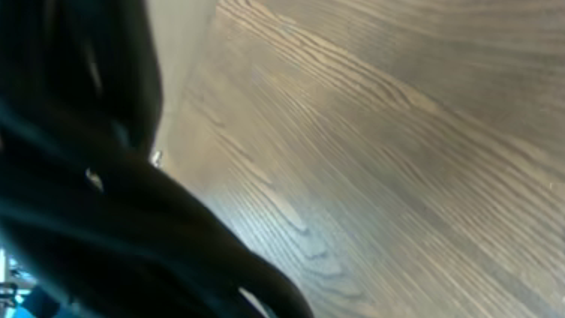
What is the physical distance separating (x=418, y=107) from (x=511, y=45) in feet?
0.278

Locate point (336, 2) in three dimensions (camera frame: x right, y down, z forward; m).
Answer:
(0.058, -0.163, 0.514)

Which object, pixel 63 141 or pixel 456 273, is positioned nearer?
pixel 63 141

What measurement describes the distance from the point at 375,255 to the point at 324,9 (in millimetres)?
280

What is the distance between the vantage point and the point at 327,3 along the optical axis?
52.8 cm

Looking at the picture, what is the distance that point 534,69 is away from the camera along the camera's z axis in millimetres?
297

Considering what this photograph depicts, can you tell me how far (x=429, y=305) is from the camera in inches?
12.79

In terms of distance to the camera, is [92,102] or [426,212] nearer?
[92,102]

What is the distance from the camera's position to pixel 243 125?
2.083 ft

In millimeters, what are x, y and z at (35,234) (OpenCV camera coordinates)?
(-33, 10, 70)

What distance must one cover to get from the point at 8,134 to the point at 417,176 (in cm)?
32.4

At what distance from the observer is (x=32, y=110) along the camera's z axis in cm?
6.8

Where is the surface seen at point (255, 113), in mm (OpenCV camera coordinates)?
(-31, -56, 613)

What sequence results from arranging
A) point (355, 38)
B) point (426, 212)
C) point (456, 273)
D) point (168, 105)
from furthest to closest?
1. point (168, 105)
2. point (355, 38)
3. point (426, 212)
4. point (456, 273)

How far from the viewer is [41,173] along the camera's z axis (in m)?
0.070

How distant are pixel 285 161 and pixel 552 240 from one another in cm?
31.1

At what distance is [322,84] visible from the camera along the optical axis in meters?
0.499

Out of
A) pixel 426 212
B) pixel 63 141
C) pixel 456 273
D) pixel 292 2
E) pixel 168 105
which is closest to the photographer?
pixel 63 141

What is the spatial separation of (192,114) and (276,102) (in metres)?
0.258

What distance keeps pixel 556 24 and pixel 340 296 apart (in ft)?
0.861

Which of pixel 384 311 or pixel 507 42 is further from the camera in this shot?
pixel 384 311

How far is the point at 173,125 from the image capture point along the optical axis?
2.849 feet

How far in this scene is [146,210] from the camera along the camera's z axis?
0.245ft
